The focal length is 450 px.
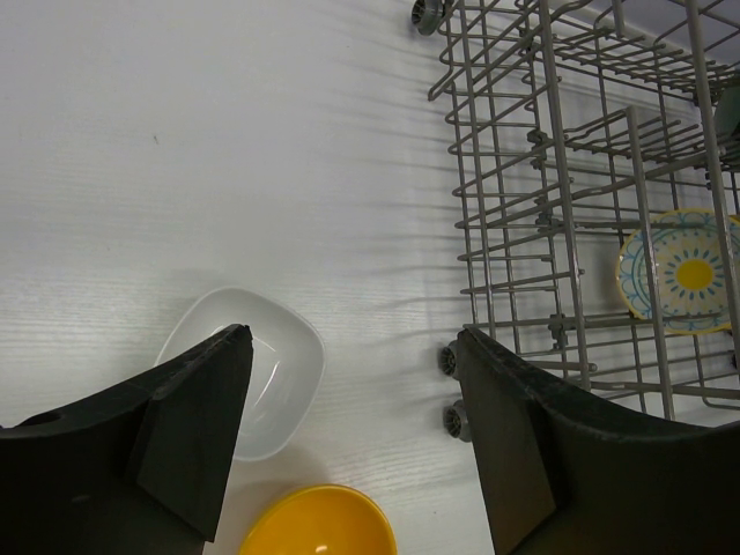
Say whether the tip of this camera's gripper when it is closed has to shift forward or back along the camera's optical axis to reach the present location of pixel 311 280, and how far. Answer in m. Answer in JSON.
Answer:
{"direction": "forward", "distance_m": 0.219}

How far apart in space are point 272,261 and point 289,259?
14 millimetres

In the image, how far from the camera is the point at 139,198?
0.322 meters

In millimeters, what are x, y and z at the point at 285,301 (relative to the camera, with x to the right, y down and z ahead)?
(-70, 14, 357)

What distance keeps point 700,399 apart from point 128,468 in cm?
64.8

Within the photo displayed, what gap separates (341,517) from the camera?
318mm

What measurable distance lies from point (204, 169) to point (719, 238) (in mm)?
328

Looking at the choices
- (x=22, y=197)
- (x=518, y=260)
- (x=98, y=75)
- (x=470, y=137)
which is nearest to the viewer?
(x=22, y=197)

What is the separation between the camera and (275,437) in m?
0.304

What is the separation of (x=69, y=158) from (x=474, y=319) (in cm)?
34.7

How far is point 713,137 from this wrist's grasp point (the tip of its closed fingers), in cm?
19.9

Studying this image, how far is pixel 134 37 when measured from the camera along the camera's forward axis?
335 millimetres

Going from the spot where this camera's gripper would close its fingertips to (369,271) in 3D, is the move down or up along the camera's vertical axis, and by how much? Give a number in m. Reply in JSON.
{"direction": "up", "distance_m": 0.027}

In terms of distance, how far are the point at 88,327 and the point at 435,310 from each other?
272mm

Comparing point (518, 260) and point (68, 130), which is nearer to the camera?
point (68, 130)

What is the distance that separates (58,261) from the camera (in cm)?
29.6

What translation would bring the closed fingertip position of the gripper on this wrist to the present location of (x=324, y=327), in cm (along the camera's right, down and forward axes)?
(-3.4, 1.9, 21.8)

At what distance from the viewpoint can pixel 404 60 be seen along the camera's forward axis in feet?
1.435

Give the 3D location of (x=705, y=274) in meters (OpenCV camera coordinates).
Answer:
(0.341, -0.010, 0.458)

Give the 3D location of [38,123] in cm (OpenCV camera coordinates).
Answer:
(-22.6, -10.8, 30.2)

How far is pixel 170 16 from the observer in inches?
13.73

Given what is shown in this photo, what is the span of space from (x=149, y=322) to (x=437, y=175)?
0.926ft

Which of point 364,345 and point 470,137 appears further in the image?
point 470,137

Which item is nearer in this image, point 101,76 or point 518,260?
point 101,76

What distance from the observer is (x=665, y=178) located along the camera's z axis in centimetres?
55.0

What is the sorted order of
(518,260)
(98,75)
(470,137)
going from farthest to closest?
1. (518,260)
2. (470,137)
3. (98,75)

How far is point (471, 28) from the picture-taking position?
0.430m
